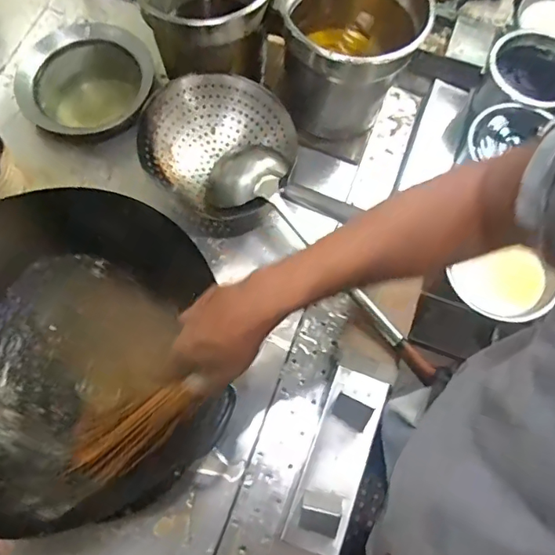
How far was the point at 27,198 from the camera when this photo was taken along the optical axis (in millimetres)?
694

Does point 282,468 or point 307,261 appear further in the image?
point 282,468

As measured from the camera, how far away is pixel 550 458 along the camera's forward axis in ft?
0.858

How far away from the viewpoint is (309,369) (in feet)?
2.533

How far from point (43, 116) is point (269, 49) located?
429 mm

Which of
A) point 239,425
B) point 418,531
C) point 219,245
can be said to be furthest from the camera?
point 219,245

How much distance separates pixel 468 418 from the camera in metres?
0.367

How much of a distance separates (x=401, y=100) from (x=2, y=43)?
761mm

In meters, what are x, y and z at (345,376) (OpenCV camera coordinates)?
(0.100, 0.149, 0.725)

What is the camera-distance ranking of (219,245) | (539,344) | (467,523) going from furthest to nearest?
(219,245), (467,523), (539,344)

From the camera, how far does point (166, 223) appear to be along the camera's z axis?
0.667 m

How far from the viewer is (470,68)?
0.940 meters

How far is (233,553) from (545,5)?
3.556 feet

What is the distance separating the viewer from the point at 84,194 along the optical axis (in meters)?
0.704

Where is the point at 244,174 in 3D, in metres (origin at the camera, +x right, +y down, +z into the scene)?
(-0.053, -0.158, 0.775)

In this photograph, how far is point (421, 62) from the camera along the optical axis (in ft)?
3.156

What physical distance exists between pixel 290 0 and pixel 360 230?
587mm

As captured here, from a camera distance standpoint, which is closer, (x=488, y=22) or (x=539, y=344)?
(x=539, y=344)

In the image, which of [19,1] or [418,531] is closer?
[418,531]

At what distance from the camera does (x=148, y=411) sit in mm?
547

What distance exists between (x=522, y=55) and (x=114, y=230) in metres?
0.734

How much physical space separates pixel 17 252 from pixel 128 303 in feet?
0.592

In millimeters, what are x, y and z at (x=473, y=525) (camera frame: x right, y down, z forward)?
(127, 162, 316)
